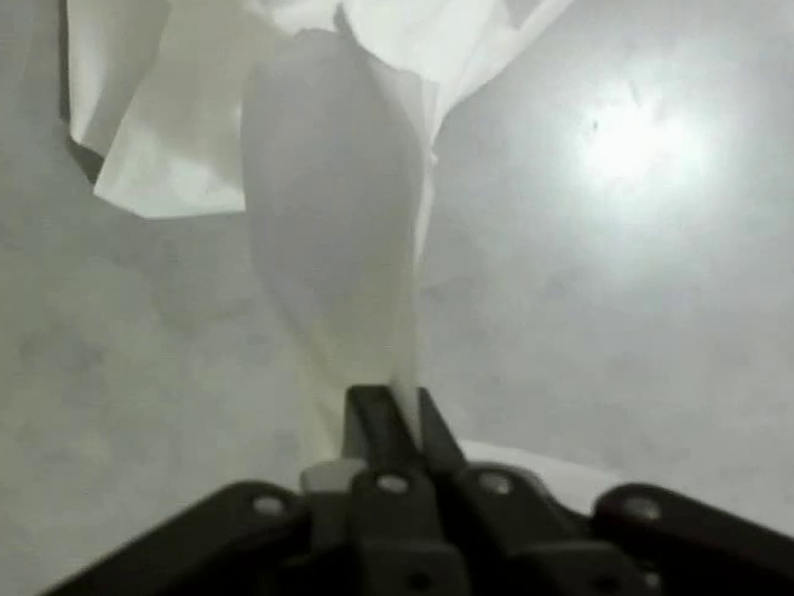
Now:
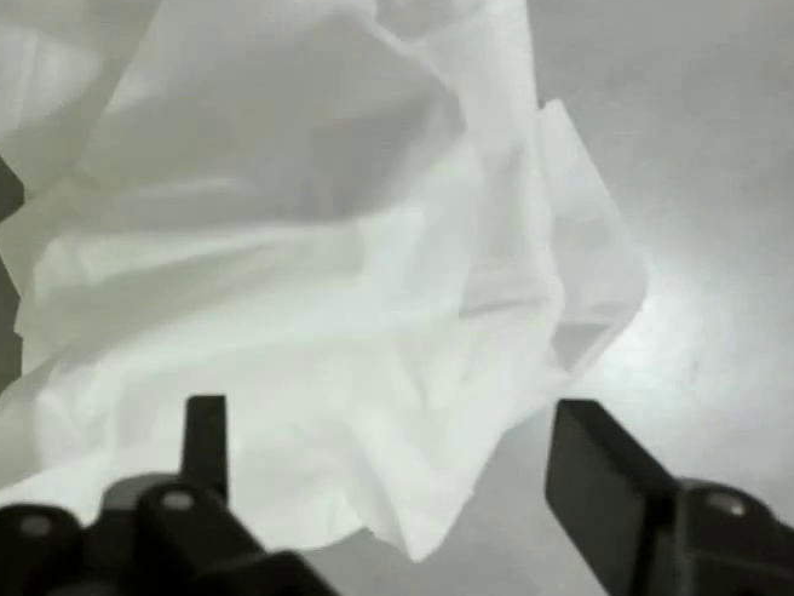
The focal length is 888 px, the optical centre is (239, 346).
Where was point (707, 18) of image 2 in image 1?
out of view
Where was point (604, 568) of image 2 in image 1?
on the gripper
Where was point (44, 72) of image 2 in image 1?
out of view
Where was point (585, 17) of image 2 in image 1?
out of view
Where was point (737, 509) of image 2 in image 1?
on the gripper
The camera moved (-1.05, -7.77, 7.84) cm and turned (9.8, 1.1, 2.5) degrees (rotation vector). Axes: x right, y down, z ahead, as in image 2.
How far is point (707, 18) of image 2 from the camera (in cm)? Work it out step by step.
In image 1: out of view, so can't triangulate
Estimated depth ≈ 28.1 cm
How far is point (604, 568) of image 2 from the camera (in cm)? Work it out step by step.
In image 1: it moves with the camera, so can't triangulate
Estimated depth ≈ 14.4 cm
